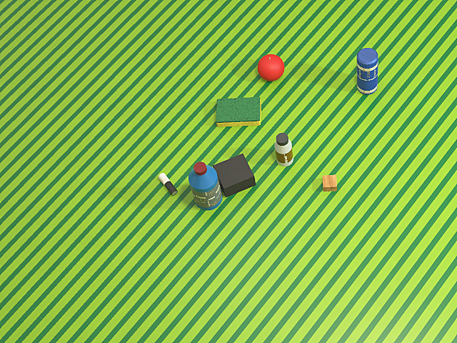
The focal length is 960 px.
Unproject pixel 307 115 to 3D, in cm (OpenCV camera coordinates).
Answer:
(20.3, -14.4, 247.9)

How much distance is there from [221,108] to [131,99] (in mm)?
257

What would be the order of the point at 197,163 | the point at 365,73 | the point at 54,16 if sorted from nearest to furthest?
the point at 197,163 → the point at 365,73 → the point at 54,16

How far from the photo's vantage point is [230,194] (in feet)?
7.784

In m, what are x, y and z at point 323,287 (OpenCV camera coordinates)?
(0.220, 0.268, 2.218)

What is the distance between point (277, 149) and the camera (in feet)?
7.714

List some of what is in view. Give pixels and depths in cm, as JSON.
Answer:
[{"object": "block", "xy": [329, 183], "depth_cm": 234.0}, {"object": "can", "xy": [367, 71], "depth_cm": 240.1}]

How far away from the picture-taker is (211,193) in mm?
2303

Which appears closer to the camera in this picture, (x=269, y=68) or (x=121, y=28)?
(x=269, y=68)

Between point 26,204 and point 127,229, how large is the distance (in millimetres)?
281

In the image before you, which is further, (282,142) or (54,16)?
(54,16)

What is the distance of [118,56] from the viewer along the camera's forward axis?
265.9 centimetres

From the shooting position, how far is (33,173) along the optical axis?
2.486 metres

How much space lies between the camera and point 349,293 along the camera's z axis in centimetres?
220.3

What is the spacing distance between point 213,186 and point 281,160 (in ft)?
0.667

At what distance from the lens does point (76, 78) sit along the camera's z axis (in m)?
2.637

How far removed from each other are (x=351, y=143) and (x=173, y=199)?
0.468m

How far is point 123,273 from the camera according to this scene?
2.300m
